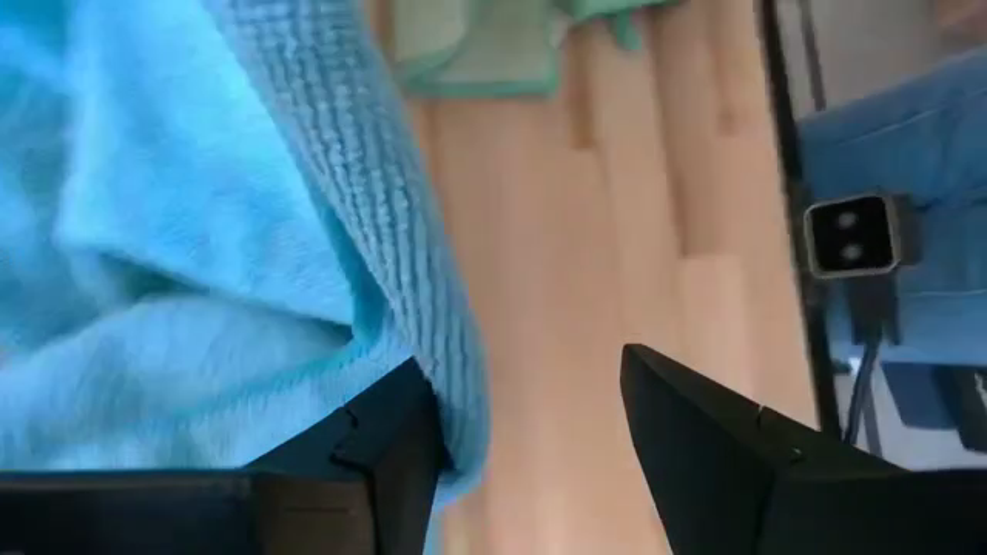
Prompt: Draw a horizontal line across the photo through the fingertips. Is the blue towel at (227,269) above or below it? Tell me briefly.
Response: In the photo, the blue towel at (227,269) is above the fingertips.

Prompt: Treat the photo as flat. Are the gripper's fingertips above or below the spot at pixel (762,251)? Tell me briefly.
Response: In the photo, the gripper's fingertips are below the spot at pixel (762,251).

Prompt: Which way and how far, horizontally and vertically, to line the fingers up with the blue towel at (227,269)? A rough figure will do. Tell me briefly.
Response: You'd go 10 centimeters left and 0 centimeters up.

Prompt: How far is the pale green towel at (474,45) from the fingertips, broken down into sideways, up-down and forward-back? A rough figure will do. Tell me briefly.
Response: Go 2 centimeters left, 8 centimeters up and 15 centimeters forward.

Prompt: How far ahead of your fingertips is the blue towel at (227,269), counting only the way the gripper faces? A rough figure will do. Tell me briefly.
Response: Looks like 6 centimeters.

